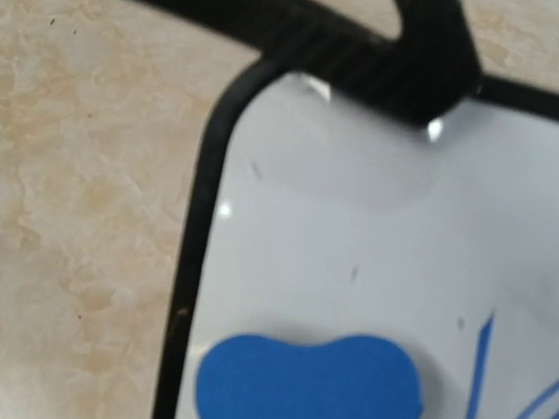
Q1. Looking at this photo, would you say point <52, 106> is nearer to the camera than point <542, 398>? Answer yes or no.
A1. no

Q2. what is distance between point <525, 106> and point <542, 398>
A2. approx 2.2 in

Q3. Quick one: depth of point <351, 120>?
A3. 3.6 in.

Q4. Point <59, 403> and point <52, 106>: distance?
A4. roughly 8.5 in

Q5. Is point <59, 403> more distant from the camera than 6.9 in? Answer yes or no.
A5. yes

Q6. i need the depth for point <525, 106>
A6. 3.5 in or so.

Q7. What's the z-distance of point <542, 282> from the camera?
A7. It's about 3.7 in away.

